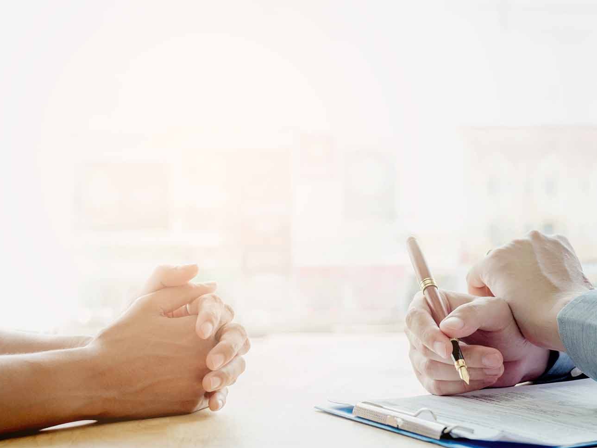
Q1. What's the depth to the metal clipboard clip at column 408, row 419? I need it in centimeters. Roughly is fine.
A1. about 92 cm

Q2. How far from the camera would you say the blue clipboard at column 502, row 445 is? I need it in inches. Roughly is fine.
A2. about 34 in

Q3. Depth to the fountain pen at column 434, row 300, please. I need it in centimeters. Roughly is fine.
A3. about 112 cm

